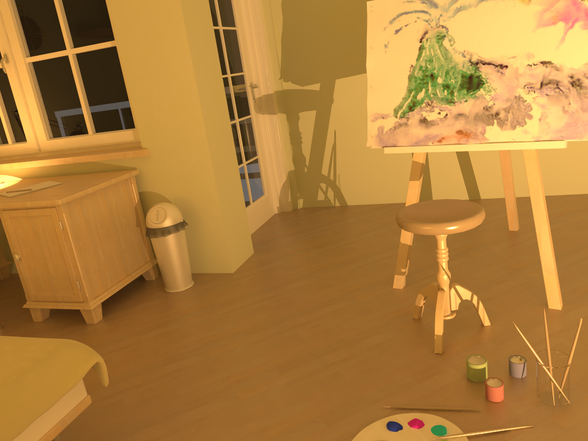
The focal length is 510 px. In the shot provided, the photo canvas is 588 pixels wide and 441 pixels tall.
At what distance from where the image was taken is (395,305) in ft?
8.22

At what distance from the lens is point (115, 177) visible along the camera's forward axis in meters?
2.99

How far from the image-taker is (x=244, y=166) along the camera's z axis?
154 inches

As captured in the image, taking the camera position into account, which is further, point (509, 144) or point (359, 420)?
point (509, 144)

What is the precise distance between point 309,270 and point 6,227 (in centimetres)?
172

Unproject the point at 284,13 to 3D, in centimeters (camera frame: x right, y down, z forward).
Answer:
(-7, -162, 399)

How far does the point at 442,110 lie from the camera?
2.37m

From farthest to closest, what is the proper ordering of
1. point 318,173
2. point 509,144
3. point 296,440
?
1. point 318,173
2. point 509,144
3. point 296,440

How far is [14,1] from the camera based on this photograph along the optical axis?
329 cm

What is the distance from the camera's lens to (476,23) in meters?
2.24

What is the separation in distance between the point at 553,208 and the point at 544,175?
0.36 metres

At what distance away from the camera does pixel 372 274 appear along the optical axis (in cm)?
291

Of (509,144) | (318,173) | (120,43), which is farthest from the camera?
(318,173)

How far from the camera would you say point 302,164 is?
14.3ft

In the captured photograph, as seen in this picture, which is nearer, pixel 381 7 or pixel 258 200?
pixel 381 7

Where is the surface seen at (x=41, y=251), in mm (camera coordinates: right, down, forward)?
(-1368, 170, 2761)

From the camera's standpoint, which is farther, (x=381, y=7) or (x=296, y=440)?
(x=381, y=7)

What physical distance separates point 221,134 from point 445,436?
2.18 m

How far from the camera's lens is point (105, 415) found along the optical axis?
6.54 feet

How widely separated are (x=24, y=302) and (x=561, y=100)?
3.22 m

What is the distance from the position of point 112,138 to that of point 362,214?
1.92 m

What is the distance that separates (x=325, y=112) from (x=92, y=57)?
1790 millimetres

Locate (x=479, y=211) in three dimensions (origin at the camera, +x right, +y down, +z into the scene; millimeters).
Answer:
(721, -35, 1976)
